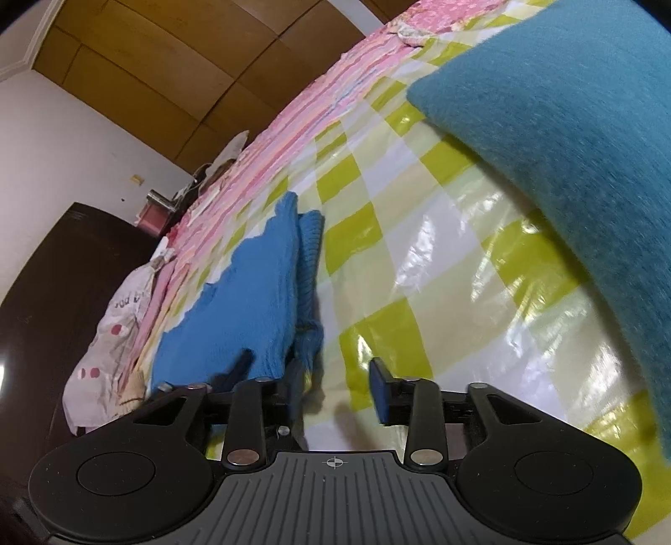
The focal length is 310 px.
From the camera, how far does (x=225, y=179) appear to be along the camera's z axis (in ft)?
3.818

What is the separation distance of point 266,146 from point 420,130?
0.698 m

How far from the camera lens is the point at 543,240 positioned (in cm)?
13.9

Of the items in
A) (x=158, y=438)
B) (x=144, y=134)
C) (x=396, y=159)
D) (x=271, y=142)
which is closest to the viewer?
(x=158, y=438)

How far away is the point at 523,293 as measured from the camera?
0.137 m

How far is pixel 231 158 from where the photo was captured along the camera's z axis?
1.349 m

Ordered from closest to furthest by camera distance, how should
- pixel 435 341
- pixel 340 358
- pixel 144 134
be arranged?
pixel 435 341 < pixel 340 358 < pixel 144 134

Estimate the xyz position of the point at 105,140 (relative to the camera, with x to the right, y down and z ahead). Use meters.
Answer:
(-1.720, -1.105, 1.653)

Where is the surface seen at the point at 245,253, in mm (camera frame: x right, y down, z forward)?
(-116, -46, 383)

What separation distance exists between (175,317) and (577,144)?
0.689 m

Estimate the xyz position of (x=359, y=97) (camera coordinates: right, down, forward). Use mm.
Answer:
(39, -341, 484)

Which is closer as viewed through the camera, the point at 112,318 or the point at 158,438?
the point at 158,438

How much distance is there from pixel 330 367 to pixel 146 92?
252.7 centimetres

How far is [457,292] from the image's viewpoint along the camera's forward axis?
168 millimetres

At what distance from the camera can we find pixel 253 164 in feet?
2.715

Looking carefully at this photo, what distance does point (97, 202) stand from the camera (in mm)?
1427

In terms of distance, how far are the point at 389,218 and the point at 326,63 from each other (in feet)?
7.001

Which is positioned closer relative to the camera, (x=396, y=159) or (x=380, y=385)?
(x=380, y=385)

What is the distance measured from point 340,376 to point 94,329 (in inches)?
51.56

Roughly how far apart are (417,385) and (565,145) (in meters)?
0.102

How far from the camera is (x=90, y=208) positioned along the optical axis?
1.280 metres

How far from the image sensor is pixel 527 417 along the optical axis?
0.218 feet

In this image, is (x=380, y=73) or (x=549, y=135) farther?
(x=380, y=73)
